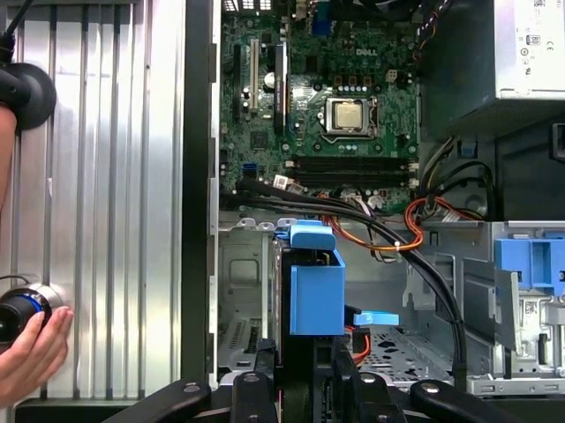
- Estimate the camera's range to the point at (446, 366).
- Roughly 0.324 metres.
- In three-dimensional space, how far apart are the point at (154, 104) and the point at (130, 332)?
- That's roughly 0.288 metres.
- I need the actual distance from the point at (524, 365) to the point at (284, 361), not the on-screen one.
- Estimated: 0.262 metres.
